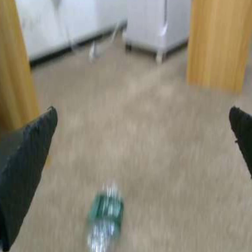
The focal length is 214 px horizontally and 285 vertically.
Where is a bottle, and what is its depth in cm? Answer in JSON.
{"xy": [105, 216], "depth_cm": 43.8}
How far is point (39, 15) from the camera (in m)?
1.21
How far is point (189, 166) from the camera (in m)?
0.59
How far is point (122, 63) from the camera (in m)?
1.21
